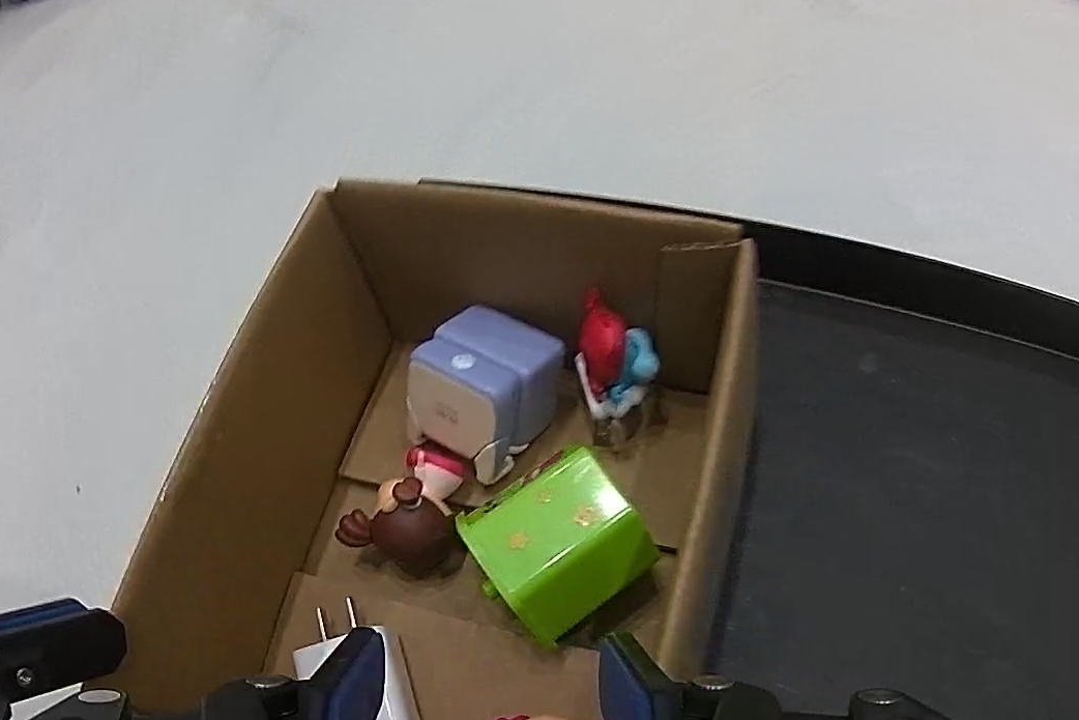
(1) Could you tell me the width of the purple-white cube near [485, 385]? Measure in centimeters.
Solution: That'd be about 5.9 centimeters.
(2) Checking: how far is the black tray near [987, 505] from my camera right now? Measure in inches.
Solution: Somewhere near 10.5 inches.
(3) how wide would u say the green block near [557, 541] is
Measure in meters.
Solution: Something like 0.052 meters.
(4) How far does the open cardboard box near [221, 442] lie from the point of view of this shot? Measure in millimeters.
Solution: Roughly 239 millimeters from the viewpoint.
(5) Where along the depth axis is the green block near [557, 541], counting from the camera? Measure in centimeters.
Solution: Maybe 24.0 centimeters.
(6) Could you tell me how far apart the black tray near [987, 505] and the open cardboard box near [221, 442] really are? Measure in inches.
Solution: Best guess: 11.4 inches.
